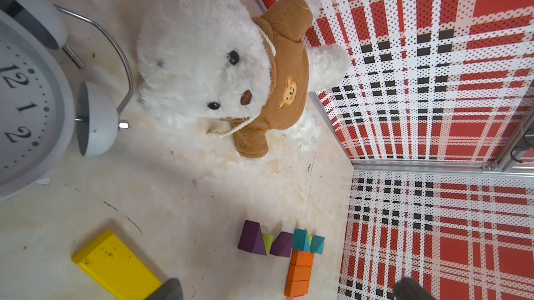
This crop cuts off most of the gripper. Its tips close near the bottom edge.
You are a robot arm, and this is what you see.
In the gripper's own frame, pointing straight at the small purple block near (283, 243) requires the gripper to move down.
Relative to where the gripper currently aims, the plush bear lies 5.2 cm left and 7.4 cm up.
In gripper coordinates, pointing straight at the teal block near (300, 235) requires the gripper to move down.
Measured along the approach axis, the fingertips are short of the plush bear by 15.0 cm.
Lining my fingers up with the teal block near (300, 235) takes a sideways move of 2.8 cm right.
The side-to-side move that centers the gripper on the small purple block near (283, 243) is 0.8 cm left.
